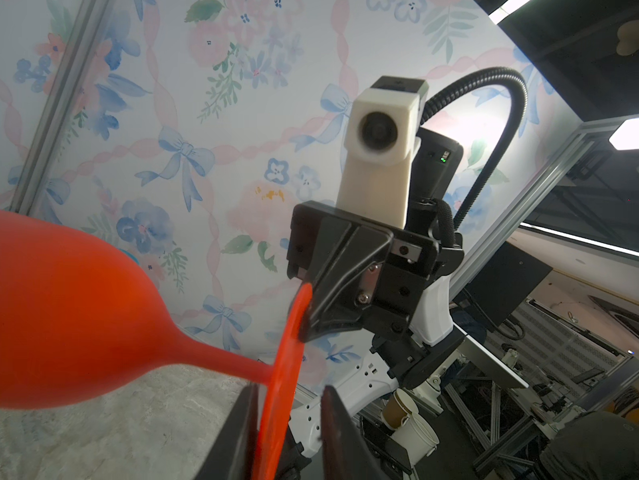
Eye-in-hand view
(1) delta depth pixel (238, 285) vs pixel (280, 87)?
Solution: 10.7 cm
(2) Which is nearer in depth, pixel (489, 197) or pixel (182, 430)?
Solution: pixel (182, 430)
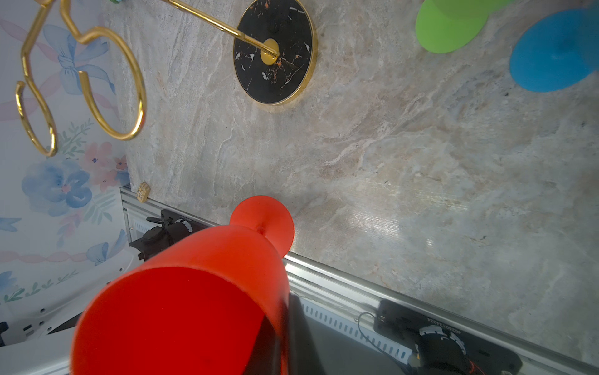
(3) delta depth pixel (183, 172) vs pixel (323, 133)?
Solution: 18.1 cm
(4) Which is nearer in depth, pixel (506, 315) or pixel (79, 14)?
Solution: pixel (506, 315)
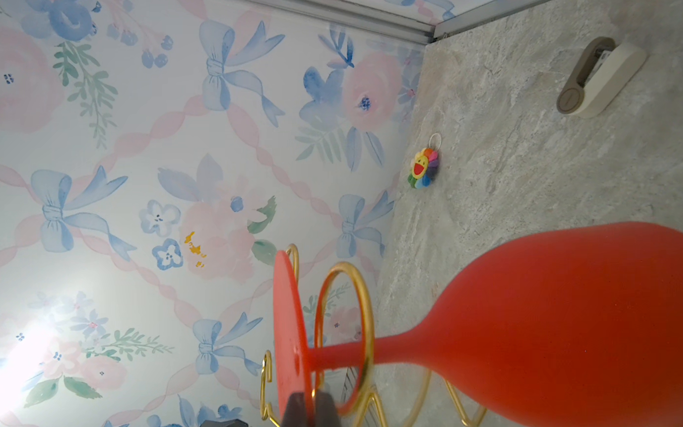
(5) delta depth pixel (317, 177) vs pixel (458, 309)?
Solution: 58.0 cm
(6) Which is nearer in depth, pixel (400, 96) or pixel (436, 262)?
Solution: pixel (436, 262)
